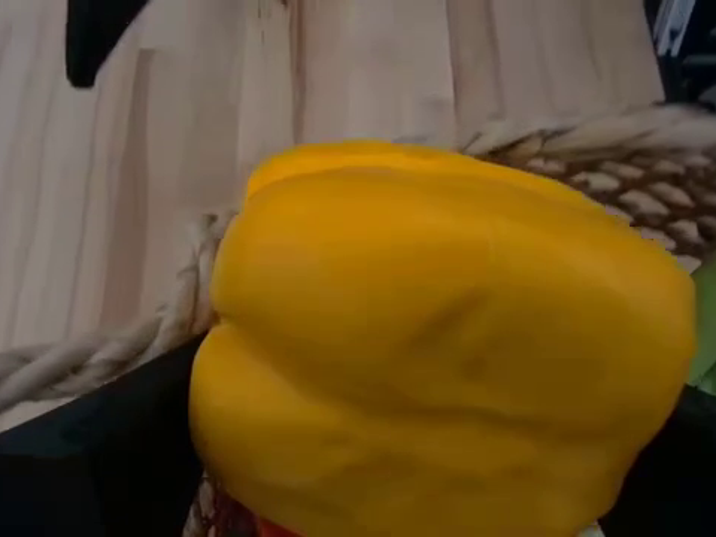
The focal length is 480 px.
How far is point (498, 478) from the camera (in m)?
0.07
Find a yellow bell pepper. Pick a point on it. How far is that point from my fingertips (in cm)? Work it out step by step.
Where the fingertips would meet: pixel (391, 357), depth ≈ 11.0 cm
Yellow bell pepper: pixel (440, 352), depth ≈ 6.4 cm
Forward = object depth - fingertip depth = 6.4 - 11.0 = -4.6 cm
Right of the fingertips ≈ 0.2 cm
Down from the fingertips ≈ -0.9 cm
Distance = sqrt(forward^2 + right^2 + down^2) = sqrt((-4.6)^2 + 0.2^2 + (-0.9)^2) = 4.7 cm
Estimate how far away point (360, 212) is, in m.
0.07
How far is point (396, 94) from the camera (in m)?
0.42
